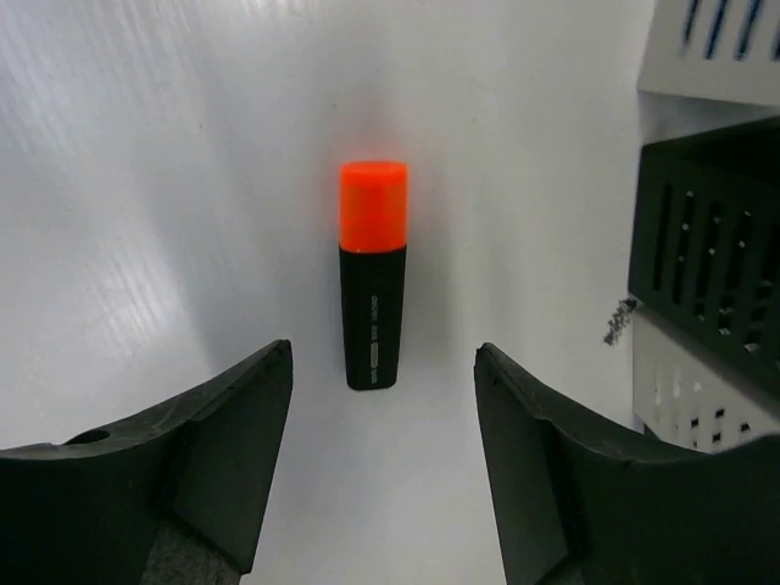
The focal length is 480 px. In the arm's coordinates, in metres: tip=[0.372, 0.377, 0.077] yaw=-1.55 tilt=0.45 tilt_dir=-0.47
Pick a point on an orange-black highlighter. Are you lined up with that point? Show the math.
Orange-black highlighter: pixel (372, 274)
Going straight down, the gripper lands at: (358, 280)
Offset right in the image ≈ 0.005 m
Offset up in the image ≈ 0.002 m
Image right, in the arm's axes = (cos(yaw), sin(yaw)) = (cos(-1.55), sin(-1.55)) = (0.021, -1.000)
Image up, in the arm's axes = (-sin(yaw), cos(yaw)) = (1.000, 0.021)
Move = offset right * image right + offset up * image up = 0.005 * (0.021, -1.000) + 0.002 * (1.000, 0.021) = (0.002, -0.005) m
New position = tip + move = (0.372, 0.377) + (0.002, -0.005) = (0.374, 0.372) m
Length of the move = sqrt(0.002^2 + (-0.005)^2) = 0.005 m
Lined up (within 0.02 m)? 0.005 < 0.02, so yes
